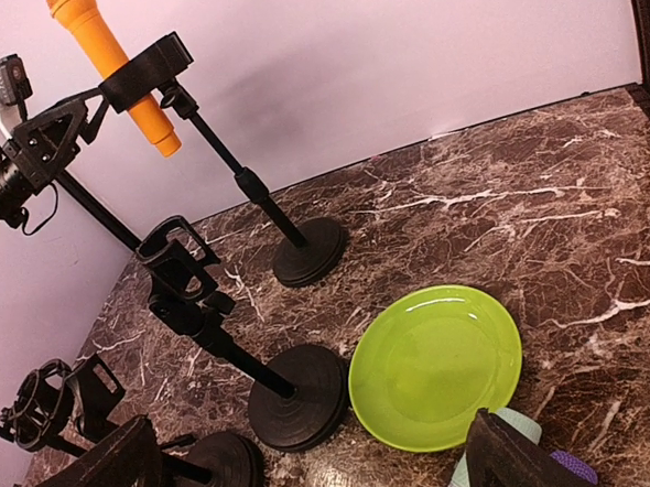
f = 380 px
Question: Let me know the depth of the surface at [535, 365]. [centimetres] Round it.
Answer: ~25 cm

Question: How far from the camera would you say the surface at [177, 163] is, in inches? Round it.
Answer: ~28 in

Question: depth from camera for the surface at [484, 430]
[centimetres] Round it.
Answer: ~9 cm

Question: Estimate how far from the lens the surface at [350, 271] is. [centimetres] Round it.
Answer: ~44 cm

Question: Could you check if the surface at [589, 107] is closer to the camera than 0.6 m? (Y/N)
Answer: Y

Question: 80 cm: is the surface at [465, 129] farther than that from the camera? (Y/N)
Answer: N

